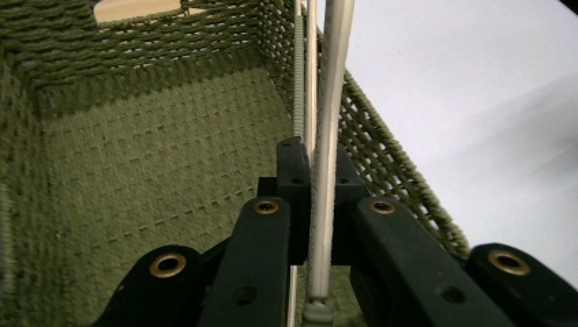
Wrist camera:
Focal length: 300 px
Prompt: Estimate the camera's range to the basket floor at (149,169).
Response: 28.6 cm

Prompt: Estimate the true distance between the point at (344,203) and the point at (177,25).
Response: 30.4 cm

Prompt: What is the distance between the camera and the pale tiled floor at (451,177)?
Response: I can't spot any pale tiled floor.

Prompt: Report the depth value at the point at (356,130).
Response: 23.7 cm

